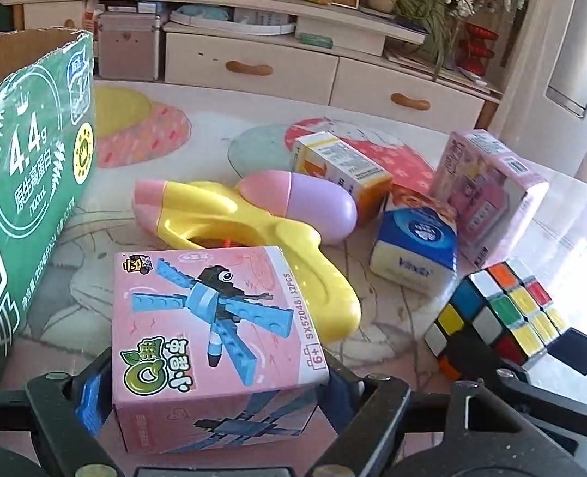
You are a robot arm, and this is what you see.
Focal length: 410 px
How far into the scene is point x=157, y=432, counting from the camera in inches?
around 4.6 inches

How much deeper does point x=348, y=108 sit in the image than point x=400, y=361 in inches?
around 41.8 inches

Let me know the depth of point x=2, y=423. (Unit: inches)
around 2.8 inches

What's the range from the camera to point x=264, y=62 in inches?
around 46.4 inches

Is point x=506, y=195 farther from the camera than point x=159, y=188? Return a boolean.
true

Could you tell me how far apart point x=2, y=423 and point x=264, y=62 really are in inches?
around 49.4 inches

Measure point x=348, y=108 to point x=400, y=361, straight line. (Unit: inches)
around 46.3 inches

